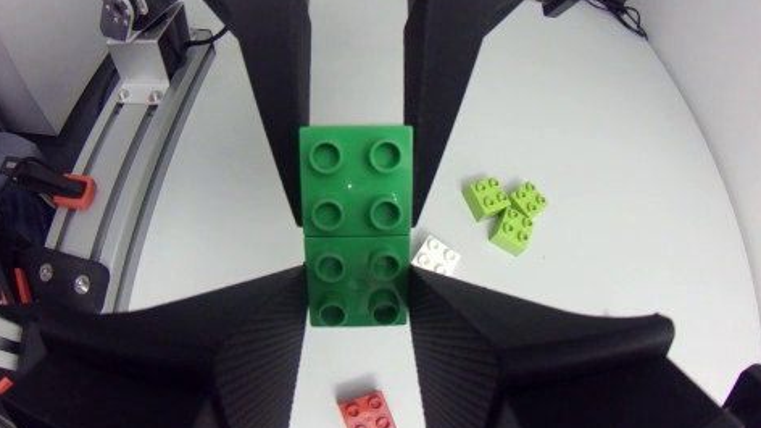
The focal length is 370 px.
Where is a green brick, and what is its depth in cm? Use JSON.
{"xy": [353, 157], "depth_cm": 10.7}
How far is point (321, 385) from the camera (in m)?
0.23
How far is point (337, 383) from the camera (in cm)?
23.6
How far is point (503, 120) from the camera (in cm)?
40.0
